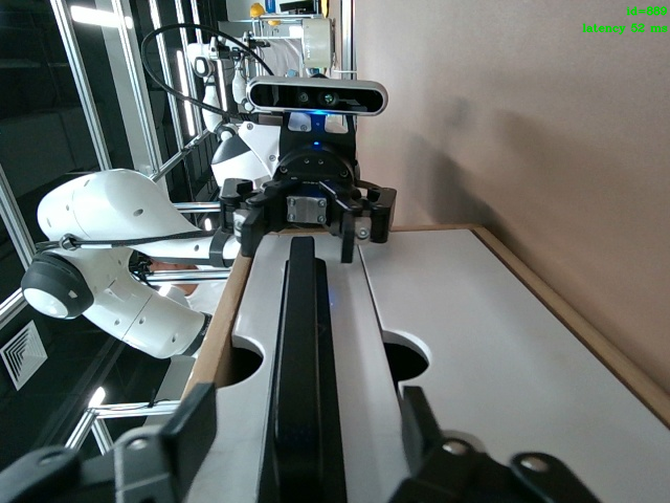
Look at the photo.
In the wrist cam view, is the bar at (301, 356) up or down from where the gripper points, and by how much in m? up by 0.020 m
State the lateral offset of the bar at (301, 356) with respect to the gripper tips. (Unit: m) left by 0.003 m
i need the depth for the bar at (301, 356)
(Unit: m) 0.158 m
